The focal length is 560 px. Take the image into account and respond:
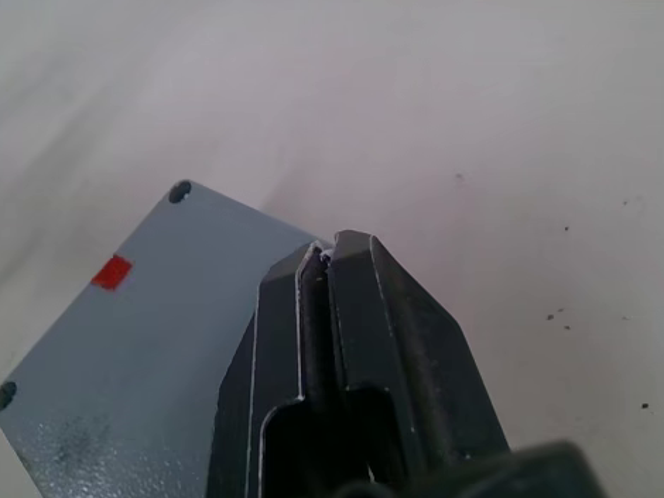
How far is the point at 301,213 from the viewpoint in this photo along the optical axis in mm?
178

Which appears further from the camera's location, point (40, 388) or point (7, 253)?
point (7, 253)

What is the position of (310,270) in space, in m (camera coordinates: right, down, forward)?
(-0.004, 0.003, 0.089)

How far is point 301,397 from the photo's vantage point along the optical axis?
6.3 centimetres

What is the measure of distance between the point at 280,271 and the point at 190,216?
1.92 inches

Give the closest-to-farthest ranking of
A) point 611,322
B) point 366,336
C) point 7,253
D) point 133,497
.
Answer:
point 366,336 → point 133,497 → point 611,322 → point 7,253

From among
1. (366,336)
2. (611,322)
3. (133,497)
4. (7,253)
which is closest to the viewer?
(366,336)

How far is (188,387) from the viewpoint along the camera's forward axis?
0.102m

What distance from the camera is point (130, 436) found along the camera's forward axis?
10.0 cm

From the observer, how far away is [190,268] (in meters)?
0.119

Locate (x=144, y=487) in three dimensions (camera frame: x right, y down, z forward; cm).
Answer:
(-3.2, 4.0, 9.3)

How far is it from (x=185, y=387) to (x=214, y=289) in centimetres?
2.1

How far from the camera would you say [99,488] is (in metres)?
0.095

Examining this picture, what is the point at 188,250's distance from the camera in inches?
4.86

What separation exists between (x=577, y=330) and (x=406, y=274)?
0.076m

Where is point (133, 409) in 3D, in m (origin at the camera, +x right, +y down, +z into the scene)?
(-0.037, 0.030, 0.103)

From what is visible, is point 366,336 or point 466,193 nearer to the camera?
point 366,336

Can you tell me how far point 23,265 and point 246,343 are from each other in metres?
0.178

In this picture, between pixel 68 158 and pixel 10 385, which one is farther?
pixel 68 158

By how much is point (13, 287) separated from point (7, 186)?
0.220 feet

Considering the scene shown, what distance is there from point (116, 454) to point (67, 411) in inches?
0.65

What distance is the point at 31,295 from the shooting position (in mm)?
207

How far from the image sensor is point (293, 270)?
8.9 centimetres
